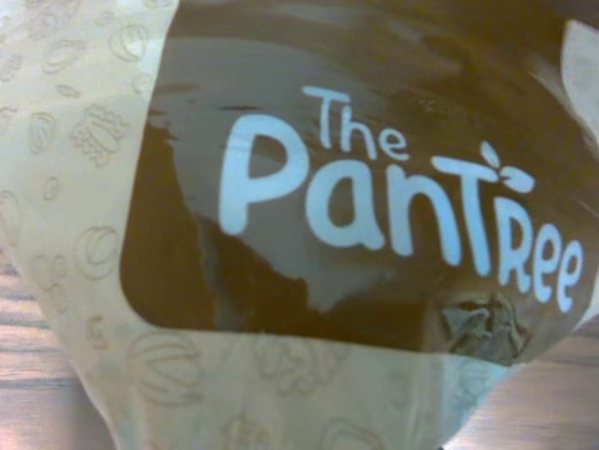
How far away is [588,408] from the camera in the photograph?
0.114m

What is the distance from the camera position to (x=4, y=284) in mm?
92

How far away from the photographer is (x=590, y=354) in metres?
0.107

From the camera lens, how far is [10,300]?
93 mm

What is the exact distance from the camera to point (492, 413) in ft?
0.367

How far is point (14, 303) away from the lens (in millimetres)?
94

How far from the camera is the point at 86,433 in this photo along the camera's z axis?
108 millimetres

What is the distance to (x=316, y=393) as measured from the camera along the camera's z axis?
0.058m
